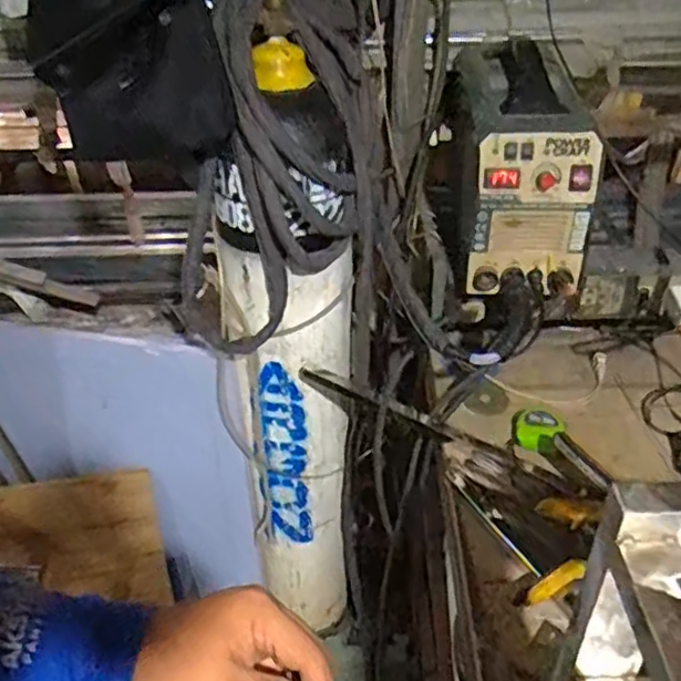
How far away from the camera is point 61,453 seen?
147.6 cm

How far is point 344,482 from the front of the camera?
133.4 centimetres

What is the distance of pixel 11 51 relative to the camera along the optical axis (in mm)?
1077

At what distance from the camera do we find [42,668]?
0.400m

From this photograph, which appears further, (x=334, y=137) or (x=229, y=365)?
(x=229, y=365)

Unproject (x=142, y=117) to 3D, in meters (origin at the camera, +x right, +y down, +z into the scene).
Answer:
(-0.287, -0.322, 1.007)

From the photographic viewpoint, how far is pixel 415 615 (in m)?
1.504

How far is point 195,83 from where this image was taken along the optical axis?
1.003m

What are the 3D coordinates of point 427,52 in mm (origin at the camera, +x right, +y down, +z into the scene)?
(140, -462, 1115)

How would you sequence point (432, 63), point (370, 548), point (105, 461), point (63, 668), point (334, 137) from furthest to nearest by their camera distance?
point (370, 548), point (105, 461), point (432, 63), point (334, 137), point (63, 668)

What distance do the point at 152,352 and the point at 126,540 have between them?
0.452m

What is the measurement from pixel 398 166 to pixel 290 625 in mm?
901

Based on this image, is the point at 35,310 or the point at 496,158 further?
the point at 35,310

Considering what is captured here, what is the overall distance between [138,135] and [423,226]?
0.468 meters

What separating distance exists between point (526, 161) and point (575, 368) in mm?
387

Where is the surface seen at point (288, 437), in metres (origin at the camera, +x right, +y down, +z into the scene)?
(-0.092, 0.173, 1.234)

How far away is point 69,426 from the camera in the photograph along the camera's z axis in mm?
1431

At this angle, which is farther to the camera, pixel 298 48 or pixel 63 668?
pixel 298 48

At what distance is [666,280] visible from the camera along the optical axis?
39.83 inches

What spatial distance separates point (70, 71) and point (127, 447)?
0.789 meters

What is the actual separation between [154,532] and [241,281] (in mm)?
659

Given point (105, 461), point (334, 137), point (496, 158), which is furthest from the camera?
point (105, 461)

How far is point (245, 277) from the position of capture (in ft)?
3.514
